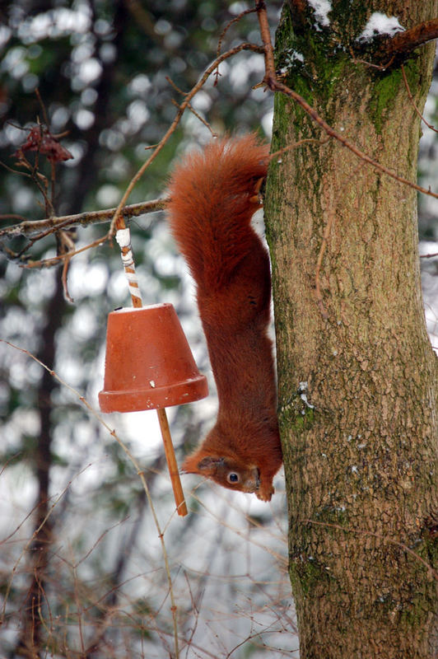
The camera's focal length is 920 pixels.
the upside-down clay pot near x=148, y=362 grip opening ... 8.5 centimetres.
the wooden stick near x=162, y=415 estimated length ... 25.6 centimetres.
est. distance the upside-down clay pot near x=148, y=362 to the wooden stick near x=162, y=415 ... 4.8 centimetres.
